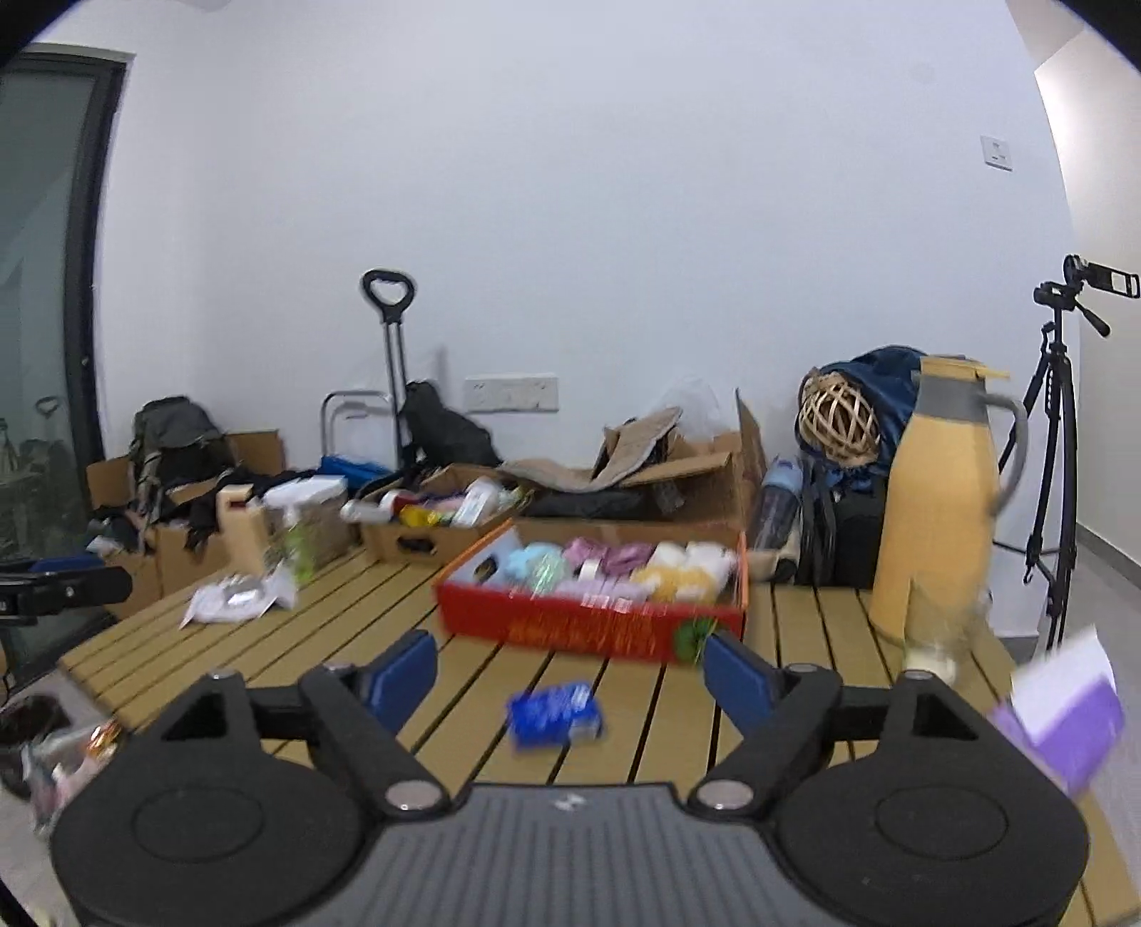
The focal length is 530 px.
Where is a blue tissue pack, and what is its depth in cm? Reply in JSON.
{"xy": [560, 716], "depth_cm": 41.5}
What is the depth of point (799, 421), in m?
1.047
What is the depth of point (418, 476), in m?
1.138
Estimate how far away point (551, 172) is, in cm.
112.5
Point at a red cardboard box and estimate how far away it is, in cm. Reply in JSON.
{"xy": [477, 603], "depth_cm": 55.7}
